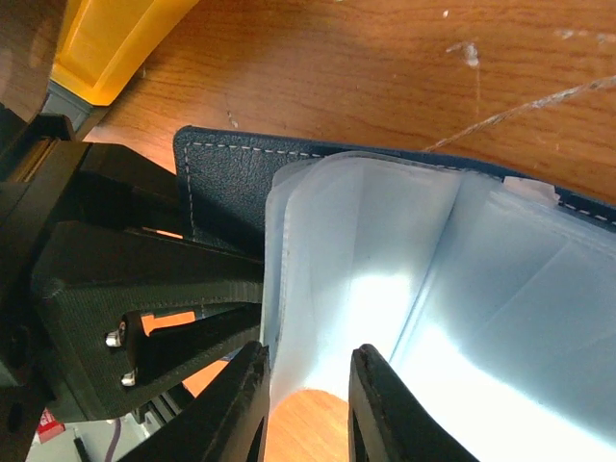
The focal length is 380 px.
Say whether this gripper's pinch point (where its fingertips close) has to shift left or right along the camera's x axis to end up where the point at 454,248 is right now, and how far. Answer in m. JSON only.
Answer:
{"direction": "right", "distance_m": 0.038}

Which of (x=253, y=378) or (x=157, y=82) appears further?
(x=157, y=82)

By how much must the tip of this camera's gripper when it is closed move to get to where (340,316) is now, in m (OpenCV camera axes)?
(0.009, -0.005, 0.024)

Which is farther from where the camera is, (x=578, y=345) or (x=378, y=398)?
(x=578, y=345)

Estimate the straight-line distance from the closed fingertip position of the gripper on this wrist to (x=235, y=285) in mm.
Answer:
28

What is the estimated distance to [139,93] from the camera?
23.1 centimetres

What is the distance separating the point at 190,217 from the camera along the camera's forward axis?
0.111 metres

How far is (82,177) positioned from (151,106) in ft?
0.441

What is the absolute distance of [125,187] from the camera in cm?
10.9

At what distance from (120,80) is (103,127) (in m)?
0.127

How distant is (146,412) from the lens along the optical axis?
0.372 m

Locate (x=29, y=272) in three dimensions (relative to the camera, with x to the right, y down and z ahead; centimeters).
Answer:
(-5.9, 0.9, 8.0)

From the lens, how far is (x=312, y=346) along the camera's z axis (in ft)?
0.400

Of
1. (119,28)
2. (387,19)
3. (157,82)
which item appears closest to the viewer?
(387,19)

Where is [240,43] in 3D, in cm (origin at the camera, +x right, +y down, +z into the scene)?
(-2.8, -7.8, 15.7)

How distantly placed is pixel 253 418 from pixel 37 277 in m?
0.054

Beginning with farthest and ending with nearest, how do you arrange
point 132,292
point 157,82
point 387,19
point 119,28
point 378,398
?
point 157,82 → point 119,28 → point 387,19 → point 132,292 → point 378,398

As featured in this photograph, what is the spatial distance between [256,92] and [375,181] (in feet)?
0.284

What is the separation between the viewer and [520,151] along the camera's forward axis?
9.3 cm

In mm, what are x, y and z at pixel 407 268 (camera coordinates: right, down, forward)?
(29, 11, 109)

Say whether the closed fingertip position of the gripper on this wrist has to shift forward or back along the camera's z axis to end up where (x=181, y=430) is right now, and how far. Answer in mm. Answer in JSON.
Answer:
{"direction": "back", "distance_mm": 38}

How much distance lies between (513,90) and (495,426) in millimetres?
93

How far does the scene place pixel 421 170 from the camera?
9.4 cm

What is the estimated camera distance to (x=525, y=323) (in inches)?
3.69

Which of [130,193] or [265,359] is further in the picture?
[130,193]

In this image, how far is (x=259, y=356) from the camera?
87 mm
